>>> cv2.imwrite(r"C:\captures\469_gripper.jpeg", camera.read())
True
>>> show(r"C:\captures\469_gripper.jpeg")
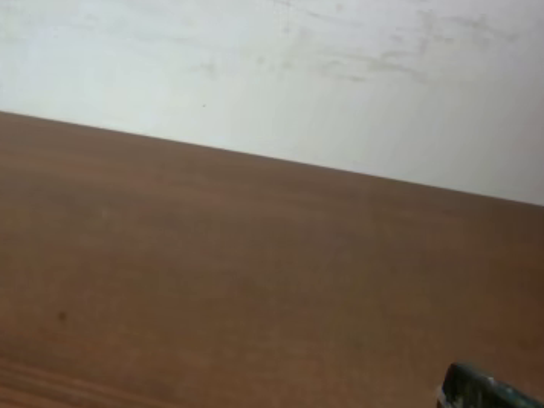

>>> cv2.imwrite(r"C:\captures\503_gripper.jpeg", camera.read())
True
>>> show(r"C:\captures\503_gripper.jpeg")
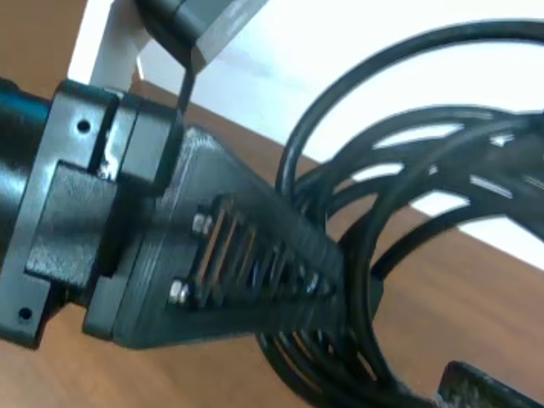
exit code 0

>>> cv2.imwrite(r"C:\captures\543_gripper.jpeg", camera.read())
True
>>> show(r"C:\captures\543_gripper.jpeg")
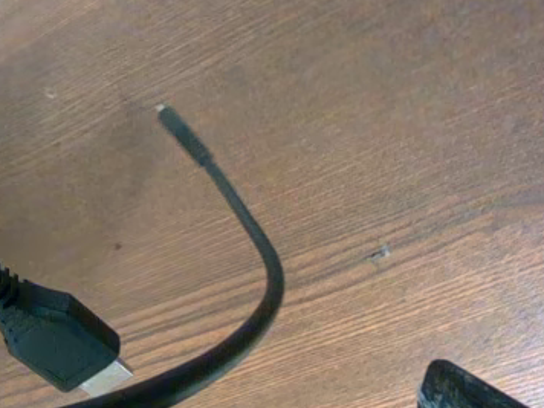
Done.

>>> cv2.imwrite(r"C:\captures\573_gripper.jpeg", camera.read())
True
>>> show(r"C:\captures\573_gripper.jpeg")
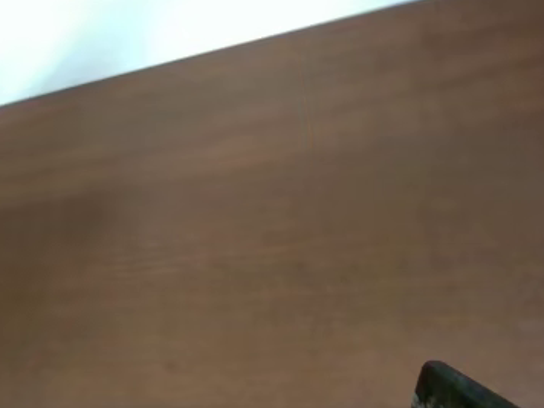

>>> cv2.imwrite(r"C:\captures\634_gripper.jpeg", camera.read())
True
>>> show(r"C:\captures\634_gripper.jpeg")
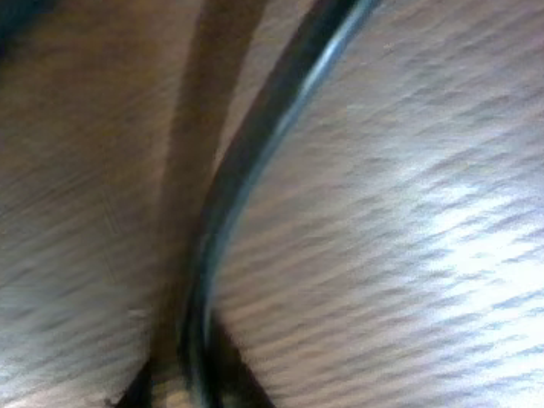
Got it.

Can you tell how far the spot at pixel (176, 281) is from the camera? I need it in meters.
From where the picture was taken, the spot at pixel (176, 281) is about 0.081 m away.
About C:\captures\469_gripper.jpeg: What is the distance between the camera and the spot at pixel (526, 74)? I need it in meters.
The picture puts the spot at pixel (526, 74) at a depth of 0.586 m.
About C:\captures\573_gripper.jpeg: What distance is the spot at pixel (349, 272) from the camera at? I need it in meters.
Along the camera's viewing axis, the spot at pixel (349, 272) is 0.438 m out.
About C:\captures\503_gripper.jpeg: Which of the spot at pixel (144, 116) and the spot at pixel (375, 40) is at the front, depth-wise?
Of the spot at pixel (144, 116) and the spot at pixel (375, 40), the shallower in depth is the spot at pixel (144, 116).
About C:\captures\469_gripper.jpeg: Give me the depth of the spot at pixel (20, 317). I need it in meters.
The camera is separated from the spot at pixel (20, 317) by 0.315 m.
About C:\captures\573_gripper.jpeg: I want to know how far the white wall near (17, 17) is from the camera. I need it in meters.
The distance from the camera to the white wall near (17, 17) is 0.474 m.
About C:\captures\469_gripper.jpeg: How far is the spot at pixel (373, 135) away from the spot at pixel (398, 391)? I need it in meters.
A string stretched from the spot at pixel (373, 135) to the spot at pixel (398, 391) would measure 0.351 m.
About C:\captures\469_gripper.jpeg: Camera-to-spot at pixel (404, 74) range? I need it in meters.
The picture puts the spot at pixel (404, 74) at a depth of 0.587 m.
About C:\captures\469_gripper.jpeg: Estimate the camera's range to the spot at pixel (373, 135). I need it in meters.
Relative to the camera, the spot at pixel (373, 135) sits at a depth of 0.619 m.
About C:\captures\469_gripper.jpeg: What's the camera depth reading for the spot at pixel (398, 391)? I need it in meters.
The camera sees the spot at pixel (398, 391) at a depth of 0.337 m.
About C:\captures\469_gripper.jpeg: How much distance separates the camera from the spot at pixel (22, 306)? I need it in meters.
The camera depth at the spot at pixel (22, 306) is 0.324 m.
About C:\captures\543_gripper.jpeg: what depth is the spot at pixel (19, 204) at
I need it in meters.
The spot at pixel (19, 204) sits 0.359 m from the camera.
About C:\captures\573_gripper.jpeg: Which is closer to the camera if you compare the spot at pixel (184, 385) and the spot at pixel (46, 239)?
Measured from the camera, the closer of the spot at pixel (184, 385) and the spot at pixel (46, 239) is the spot at pixel (184, 385).
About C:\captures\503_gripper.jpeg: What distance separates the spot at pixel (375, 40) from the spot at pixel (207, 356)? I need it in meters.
Measured point to point, the spot at pixel (375, 40) and the spot at pixel (207, 356) are 0.447 m apart.
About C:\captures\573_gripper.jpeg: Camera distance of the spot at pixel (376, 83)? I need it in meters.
The spot at pixel (376, 83) has a depth from the camera of 0.501 m.
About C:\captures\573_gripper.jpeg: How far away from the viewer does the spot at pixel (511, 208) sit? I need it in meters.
From the lens, the spot at pixel (511, 208) is about 0.434 m away.
